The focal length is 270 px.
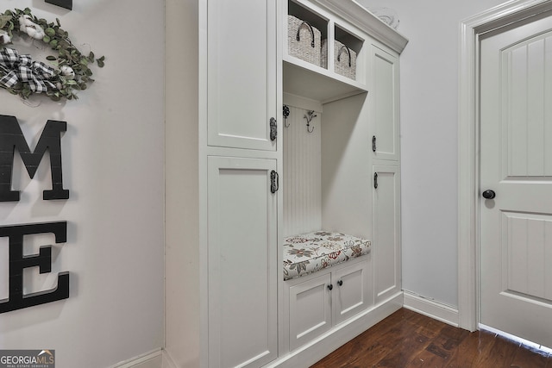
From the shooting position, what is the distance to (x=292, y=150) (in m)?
2.03

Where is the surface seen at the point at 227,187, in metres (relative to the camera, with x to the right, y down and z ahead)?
(-0.22, 0.02, 1.21)

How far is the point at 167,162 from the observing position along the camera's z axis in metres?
1.50

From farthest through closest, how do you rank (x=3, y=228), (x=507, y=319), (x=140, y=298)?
1. (x=507, y=319)
2. (x=140, y=298)
3. (x=3, y=228)

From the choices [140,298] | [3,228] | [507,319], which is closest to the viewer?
[3,228]

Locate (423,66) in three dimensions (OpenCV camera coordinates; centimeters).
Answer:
(112, -90, 206)

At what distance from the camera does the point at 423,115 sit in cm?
206

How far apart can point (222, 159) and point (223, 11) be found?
2.12ft

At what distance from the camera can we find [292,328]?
1.45 metres

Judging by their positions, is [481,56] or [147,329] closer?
[147,329]

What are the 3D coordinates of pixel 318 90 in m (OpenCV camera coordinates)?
(0.30, -0.66, 1.93)

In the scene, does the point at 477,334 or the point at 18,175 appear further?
the point at 477,334

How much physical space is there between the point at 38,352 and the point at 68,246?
47 centimetres

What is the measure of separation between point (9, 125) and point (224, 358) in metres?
1.34

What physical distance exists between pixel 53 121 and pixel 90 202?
40cm

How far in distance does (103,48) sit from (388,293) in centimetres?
240

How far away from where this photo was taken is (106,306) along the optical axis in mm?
1365

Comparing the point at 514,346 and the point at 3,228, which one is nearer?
the point at 3,228

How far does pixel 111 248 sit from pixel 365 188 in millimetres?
1597

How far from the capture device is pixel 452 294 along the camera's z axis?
1.93m

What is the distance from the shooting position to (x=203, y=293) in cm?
113

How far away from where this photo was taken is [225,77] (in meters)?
1.20

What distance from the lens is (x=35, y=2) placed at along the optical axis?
1.19 metres
